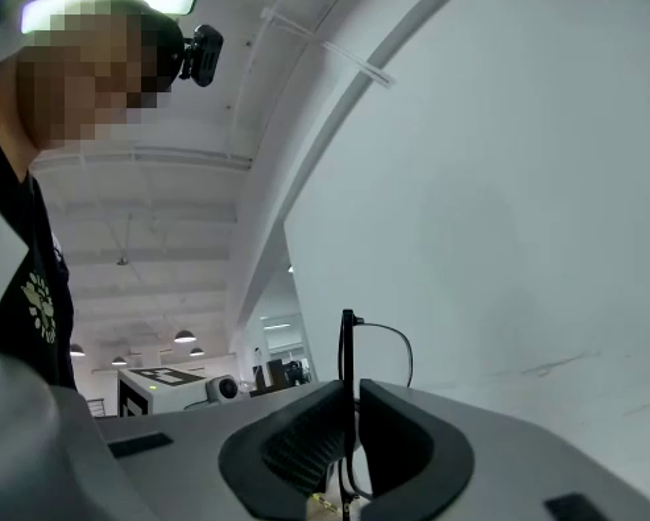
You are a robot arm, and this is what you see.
> Which sits further from the lens, pixel (218,224) or pixel (219,259)? Return JSON.
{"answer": "pixel (219,259)"}
> Which of these two is further from the camera: pixel (207,383), pixel (325,313)? Return JSON.
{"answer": "pixel (325,313)"}
> Pixel (325,182) or pixel (297,214), farther from camera? Return JSON.
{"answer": "pixel (297,214)"}
> How far is pixel (268,152) from me, looking through this camera (millimeters)? Return JSON.
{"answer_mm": 1727}
> Tell me how far it is between pixel (268,152) and pixel (219,259). (Unit: millimeters) Return JSON.
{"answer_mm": 3068}
